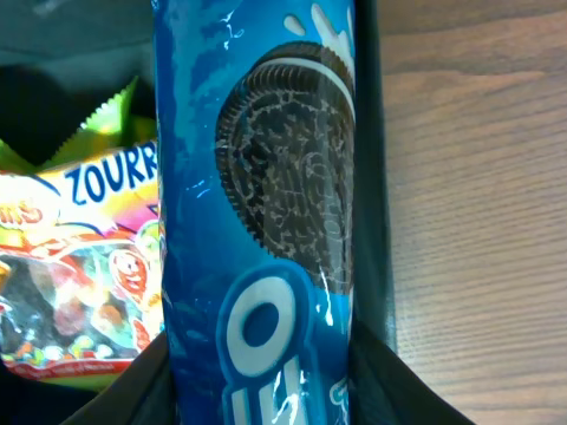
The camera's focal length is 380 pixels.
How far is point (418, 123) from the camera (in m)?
0.165
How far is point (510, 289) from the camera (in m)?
0.186
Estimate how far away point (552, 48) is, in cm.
15.2
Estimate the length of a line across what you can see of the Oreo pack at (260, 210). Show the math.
Actual size ≈ 3.6 cm
Opposite edges: (161, 212), (352, 210)
Size in the image = √((352 − 161)² + (212 − 210)²) = 191 px
